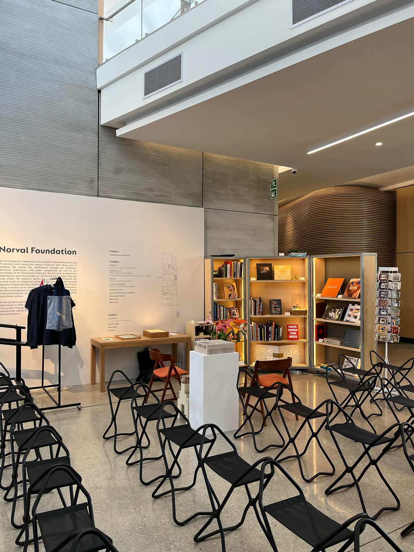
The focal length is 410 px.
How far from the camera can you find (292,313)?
25.0 feet

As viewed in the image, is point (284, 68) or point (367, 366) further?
point (367, 366)

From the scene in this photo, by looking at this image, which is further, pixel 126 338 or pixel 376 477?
pixel 126 338

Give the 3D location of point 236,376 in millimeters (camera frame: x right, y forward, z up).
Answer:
(329, 4477, -1114)

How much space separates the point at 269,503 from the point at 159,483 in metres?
0.89

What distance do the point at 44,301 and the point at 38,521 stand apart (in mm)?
3642

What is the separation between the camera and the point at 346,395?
5902mm

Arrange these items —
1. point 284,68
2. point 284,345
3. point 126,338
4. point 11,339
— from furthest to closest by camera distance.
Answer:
point 284,345, point 126,338, point 11,339, point 284,68

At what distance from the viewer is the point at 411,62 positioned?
161 inches

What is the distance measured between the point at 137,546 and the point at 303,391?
4.02 meters

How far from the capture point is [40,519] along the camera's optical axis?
2.09 meters

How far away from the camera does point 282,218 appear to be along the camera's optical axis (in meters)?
13.8

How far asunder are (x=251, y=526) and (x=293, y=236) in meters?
10.9

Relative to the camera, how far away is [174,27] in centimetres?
516

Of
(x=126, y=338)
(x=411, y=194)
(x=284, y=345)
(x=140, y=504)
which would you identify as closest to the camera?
(x=140, y=504)

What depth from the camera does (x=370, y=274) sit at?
21.6 feet

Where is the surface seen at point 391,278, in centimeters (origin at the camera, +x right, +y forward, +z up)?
(272, 598, -4)

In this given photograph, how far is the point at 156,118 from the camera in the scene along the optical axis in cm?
582

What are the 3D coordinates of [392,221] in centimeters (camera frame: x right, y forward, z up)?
(539, 1180, 159)

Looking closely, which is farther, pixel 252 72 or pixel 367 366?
pixel 367 366

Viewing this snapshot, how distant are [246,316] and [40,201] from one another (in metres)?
3.93

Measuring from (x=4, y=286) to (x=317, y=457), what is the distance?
4.70m

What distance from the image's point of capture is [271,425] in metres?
4.70
